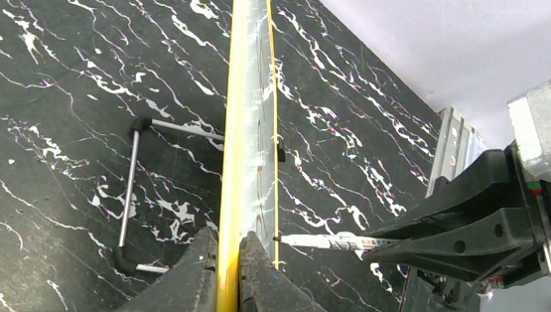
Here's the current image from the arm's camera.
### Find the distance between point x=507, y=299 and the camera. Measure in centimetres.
approx. 64.8 cm

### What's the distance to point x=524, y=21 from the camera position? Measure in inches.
approx. 27.2 in

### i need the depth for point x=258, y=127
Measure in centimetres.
approx. 15.1 cm

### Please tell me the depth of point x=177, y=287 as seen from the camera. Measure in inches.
approx. 3.4 in

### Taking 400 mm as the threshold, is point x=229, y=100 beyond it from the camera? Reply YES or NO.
NO

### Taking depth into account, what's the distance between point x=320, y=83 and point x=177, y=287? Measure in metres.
approx. 0.565 m

